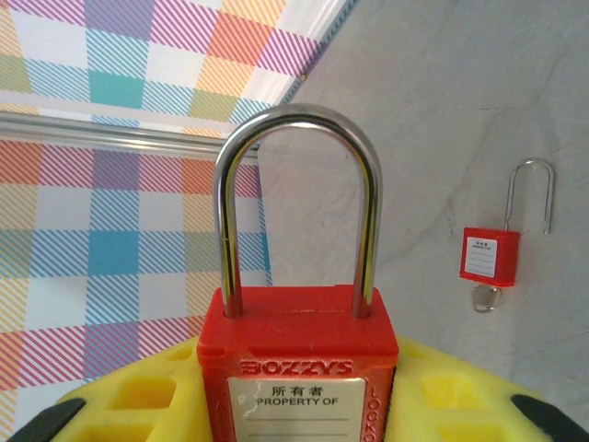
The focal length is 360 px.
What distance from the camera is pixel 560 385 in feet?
0.86

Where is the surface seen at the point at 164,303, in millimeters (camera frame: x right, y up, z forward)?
(-241, -155, 690)

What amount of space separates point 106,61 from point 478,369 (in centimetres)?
67.9

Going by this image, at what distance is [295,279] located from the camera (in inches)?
25.23

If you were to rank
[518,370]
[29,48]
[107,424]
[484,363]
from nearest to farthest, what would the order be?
[107,424] → [518,370] → [484,363] → [29,48]

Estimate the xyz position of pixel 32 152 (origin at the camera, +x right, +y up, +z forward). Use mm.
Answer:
(-490, 133, 681)

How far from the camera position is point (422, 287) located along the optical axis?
0.38 meters

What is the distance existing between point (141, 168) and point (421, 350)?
775mm

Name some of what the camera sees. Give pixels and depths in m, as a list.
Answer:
- red padlock (299, 369): 0.070 m

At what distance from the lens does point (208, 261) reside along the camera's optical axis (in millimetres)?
756

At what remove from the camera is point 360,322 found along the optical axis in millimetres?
76

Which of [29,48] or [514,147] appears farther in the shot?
[29,48]

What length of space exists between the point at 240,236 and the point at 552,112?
62.9 centimetres

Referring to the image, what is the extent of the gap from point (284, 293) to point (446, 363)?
0.125 ft

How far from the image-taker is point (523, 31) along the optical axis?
292 millimetres

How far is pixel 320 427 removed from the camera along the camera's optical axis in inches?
2.97

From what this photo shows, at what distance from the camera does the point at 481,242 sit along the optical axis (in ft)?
0.98
